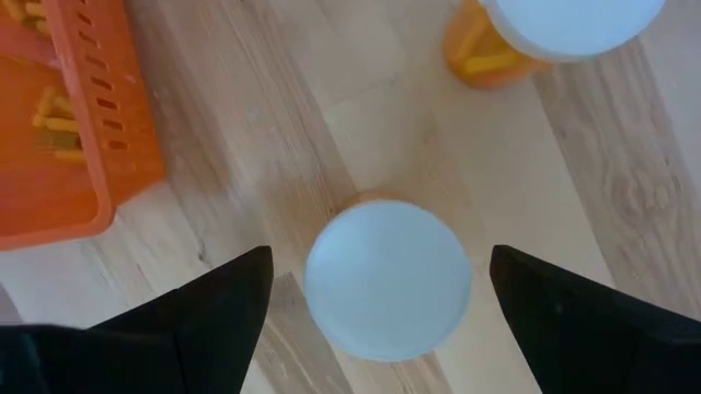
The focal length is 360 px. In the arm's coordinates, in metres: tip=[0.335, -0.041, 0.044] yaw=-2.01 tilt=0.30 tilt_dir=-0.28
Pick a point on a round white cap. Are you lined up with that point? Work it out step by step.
Round white cap: at (388, 277)
Going straight down, the gripper lands at: (386, 262)
Offset right in the image ≈ 0.000 m
Offset up in the image ≈ 0.000 m
Image right, in the arm's axes = (cos(yaw), sin(yaw)) = (cos(-2.01), sin(-2.01)) = (-0.425, -0.905)
Image up, in the arm's axes = (-sin(yaw), cos(yaw)) = (0.905, -0.425)
Move = offset right × image right + offset up × image up = 0.000 × (-0.425, -0.905) + 0.000 × (0.905, -0.425) = (0.000, 0.000) m
Goal = tip + move = (0.335, -0.041) + (0.000, 0.000) = (0.335, -0.041) m
Distance to move = √(0.000² + 0.000²) = 0.000 m
Lined up (within 0.02 m)? 0.000 < 0.02, so yes
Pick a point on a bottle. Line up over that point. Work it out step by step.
Bottle: at (509, 36)
Going straight down, the gripper lands at: (386, 262)
Offset right in the image ≈ 0.031 m
Offset up in the image ≈ 0.062 m
Image right, in the arm's axes = (cos(yaw), sin(yaw)) = (cos(-2.01), sin(-2.01)) = (-0.425, -0.905)
Image up, in the arm's axes = (-sin(yaw), cos(yaw)) = (0.905, -0.425)
Move = offset right × image right + offset up × image up = 0.031 × (-0.425, -0.905) + 0.062 × (0.905, -0.425) = (0.043, -0.054) m
Goal = tip + move = (0.335, -0.041) + (0.043, -0.054) = (0.378, -0.095) m
Distance to move = √(0.043² + (-0.054)²) = 0.069 m
Lined up before moving (within 0.02 m)? 0.069 ≥ 0.02, so no
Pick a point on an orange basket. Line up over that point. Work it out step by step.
Orange basket: at (61, 195)
Going straight down, the gripper lands at: (386, 262)
Offset right in the image ≈ -0.145 m
Offset up in the image ≈ 0.019 m
Image right, in the arm's axes = (cos(yaw), sin(yaw)) = (cos(-2.01), sin(-2.01)) = (-0.425, -0.905)
Image up, in the arm's axes = (-sin(yaw), cos(yaw)) = (0.905, -0.425)
Move = offset right × image right + offset up × image up = -0.145 × (-0.425, -0.905) + 0.019 × (0.905, -0.425) = (0.079, 0.123) m
Goal = tip + move = (0.335, -0.041) + (0.079, 0.123) = (0.414, 0.082) m
Distance to move = √(0.079² + 0.123²) = 0.146 m
Lined up before moving (within 0.02 m)? 0.146 ≥ 0.02, so no
